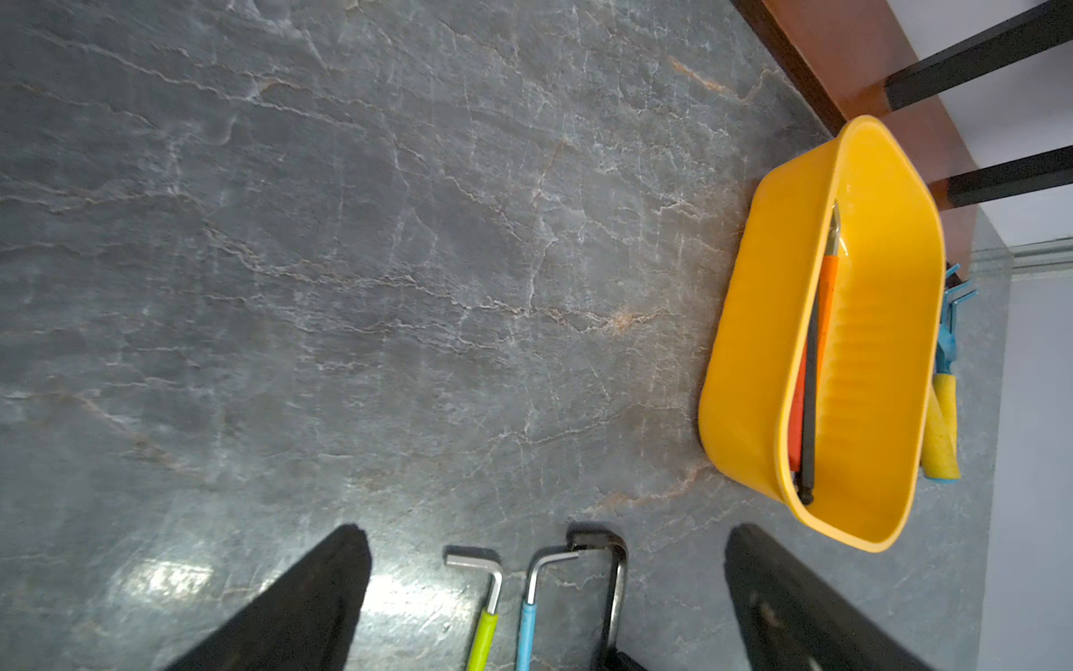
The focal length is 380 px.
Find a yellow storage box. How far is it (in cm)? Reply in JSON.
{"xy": [858, 171], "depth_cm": 27.4}
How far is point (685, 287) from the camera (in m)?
0.252
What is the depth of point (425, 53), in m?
0.177
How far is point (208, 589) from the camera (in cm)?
13.9
